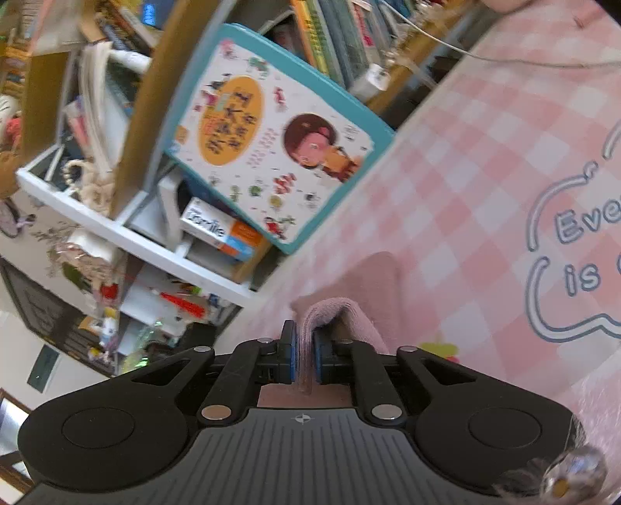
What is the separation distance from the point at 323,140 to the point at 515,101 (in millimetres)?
238

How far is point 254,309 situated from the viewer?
512mm

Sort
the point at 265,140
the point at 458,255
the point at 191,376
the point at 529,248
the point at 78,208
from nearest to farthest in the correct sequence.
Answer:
the point at 191,376 < the point at 529,248 < the point at 458,255 < the point at 265,140 < the point at 78,208

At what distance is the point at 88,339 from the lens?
1.609m

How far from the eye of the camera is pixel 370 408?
0.057 metres

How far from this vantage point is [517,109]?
0.482 ft

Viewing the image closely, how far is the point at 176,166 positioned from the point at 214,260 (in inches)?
8.09

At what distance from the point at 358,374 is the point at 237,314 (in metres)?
0.580

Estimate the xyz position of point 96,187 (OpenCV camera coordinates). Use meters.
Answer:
(-0.382, -0.135, 0.432)

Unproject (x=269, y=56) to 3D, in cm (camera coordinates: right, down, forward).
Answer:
(-4.1, -25.9, 30.3)

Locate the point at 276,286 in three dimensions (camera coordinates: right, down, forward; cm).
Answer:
(-3.8, 4.2, 45.4)

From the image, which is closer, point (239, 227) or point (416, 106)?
point (416, 106)

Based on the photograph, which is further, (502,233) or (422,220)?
(422,220)

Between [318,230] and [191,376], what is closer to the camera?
[191,376]

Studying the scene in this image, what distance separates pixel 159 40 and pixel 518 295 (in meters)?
0.450

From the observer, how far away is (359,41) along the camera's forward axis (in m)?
0.313

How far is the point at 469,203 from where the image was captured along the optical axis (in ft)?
0.553

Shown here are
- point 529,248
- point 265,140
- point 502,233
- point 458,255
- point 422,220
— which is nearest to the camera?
point 529,248

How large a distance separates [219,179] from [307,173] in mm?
144

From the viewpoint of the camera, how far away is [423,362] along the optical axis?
79 mm

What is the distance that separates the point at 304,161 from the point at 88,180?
40.9cm

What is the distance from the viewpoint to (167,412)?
0.173 ft

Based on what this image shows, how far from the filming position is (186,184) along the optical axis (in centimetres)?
51.0
